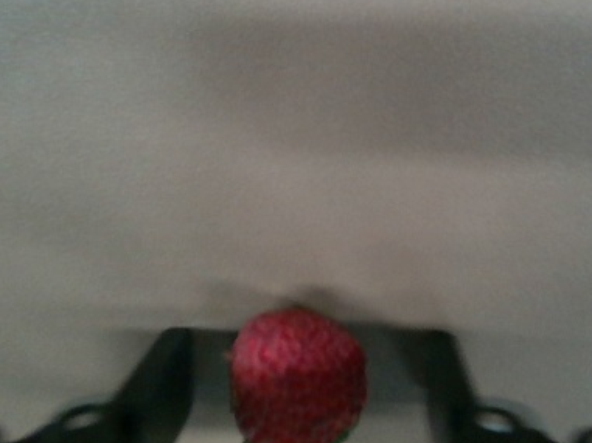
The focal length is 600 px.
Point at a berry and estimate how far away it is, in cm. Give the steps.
Pixel: (297, 364)
Opposite edges: (232, 385), (365, 385)
Size in the image = 365 − 232 = 133 px
Real size ≈ 3.0 cm
Distance = focal length × real size / size in the image = 600 × 3.0 / 133 = 13.5 cm
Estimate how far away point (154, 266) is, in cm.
14.0
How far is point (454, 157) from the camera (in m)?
0.132
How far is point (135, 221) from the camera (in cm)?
13.6
